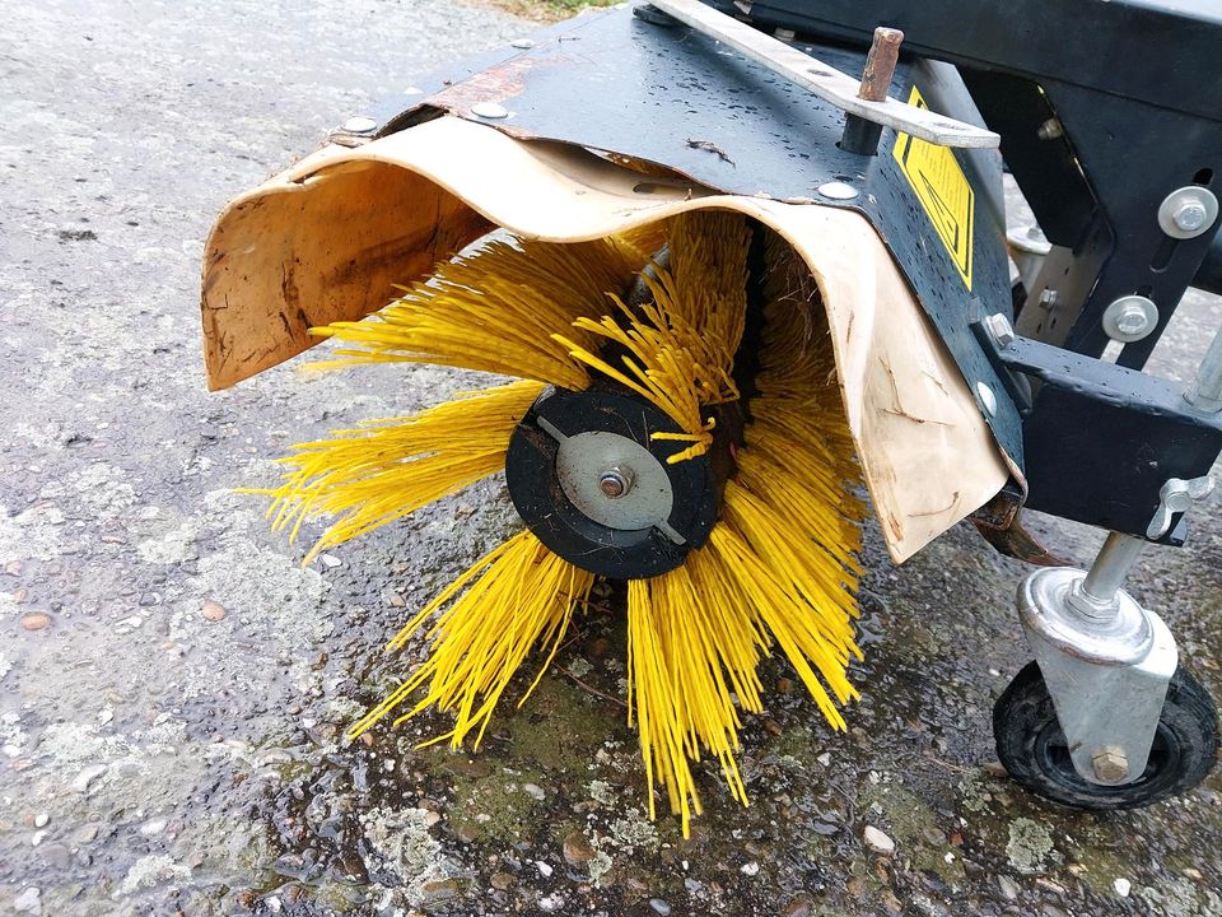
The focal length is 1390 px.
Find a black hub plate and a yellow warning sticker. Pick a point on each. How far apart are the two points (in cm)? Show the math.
Black hub plate: at (579, 526), depth ≈ 95.5 cm
Yellow warning sticker: at (940, 194), depth ≈ 96.2 cm
Offset across the image ≈ 34.0 cm
Depth offset = 96.2 − 95.5 = 0.7 cm
Distance = √(offset across the image² + depth offset²) = √(34.0² + 0.7²) = 34.0 cm
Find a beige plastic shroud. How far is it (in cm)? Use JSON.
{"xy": [578, 199], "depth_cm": 76.6}
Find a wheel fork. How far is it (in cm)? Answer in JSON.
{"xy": [1100, 660], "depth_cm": 93.6}
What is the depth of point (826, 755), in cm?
104.6
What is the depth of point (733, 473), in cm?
95.5
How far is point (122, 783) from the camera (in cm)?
94.1
